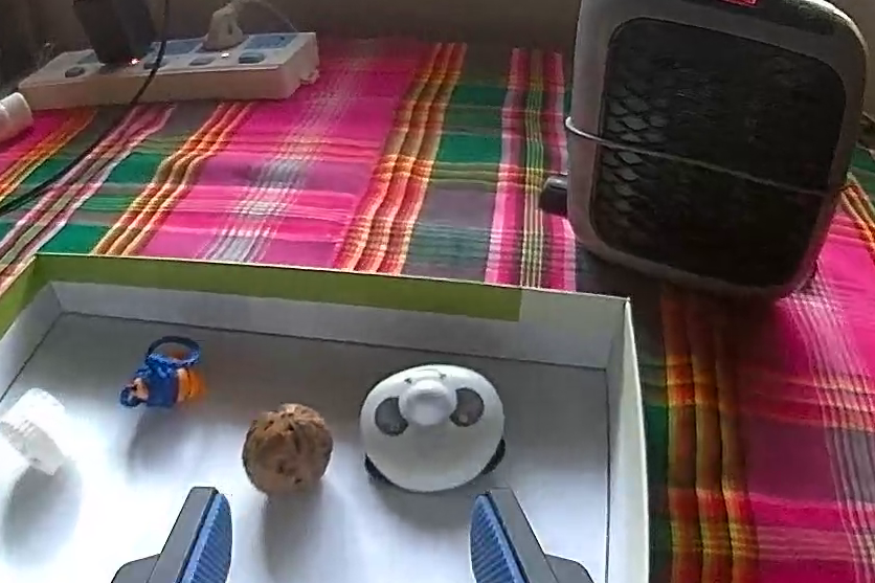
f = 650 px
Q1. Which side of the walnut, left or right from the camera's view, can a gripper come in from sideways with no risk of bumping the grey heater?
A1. left

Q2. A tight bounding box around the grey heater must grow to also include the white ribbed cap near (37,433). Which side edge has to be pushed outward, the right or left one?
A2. left

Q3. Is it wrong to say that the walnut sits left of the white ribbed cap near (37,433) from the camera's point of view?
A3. yes

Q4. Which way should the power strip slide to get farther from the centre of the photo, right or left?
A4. left

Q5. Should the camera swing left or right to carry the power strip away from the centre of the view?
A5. right

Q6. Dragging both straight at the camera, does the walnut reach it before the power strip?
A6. yes

